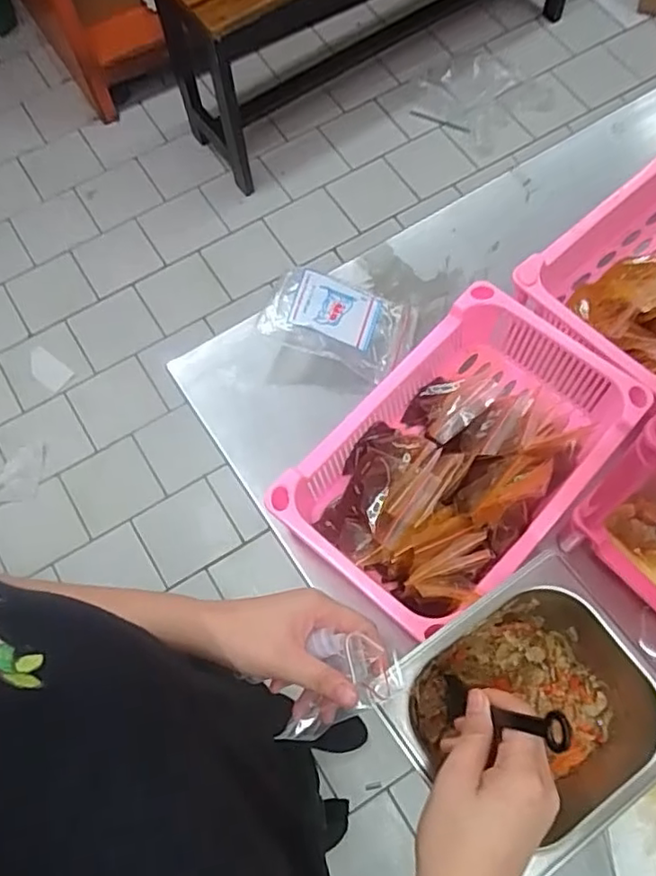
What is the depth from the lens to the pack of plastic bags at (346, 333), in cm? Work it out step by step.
Edge pixels: (276, 291), (407, 352)
True size parallel to the image plane ≈ 14.5 cm
Size in pixels = sqrt((407 - 276)^2 + (352 - 291)^2) = 145 px
Focal length ≈ 620 px
Depth = focal length * true size / size in pixels = 620 * 14.5 / 145 = 62.0 cm
